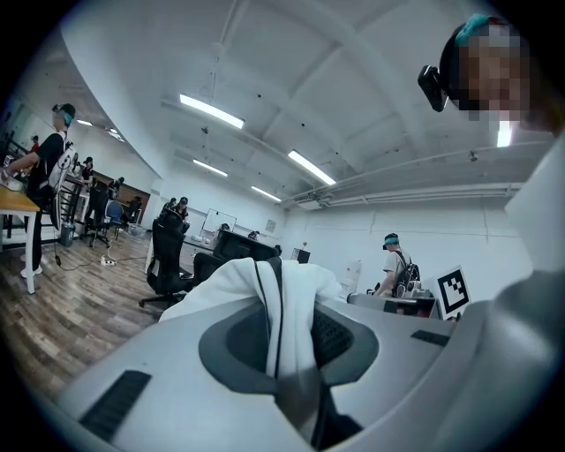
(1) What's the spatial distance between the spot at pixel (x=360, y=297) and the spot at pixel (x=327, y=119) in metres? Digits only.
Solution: 3.20
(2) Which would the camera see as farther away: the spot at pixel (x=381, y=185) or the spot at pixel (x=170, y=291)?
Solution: spot at pixel (x=381, y=185)
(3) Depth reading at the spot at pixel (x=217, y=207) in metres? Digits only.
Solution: 5.02
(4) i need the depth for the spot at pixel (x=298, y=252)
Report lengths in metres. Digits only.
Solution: 3.89
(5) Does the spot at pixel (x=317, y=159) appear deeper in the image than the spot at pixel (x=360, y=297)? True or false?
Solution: True
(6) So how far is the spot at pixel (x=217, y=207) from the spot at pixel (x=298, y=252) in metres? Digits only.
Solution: 3.65
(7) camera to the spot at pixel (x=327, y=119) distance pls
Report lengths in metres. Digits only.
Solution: 2.24
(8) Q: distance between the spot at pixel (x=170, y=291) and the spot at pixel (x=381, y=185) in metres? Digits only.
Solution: 4.38
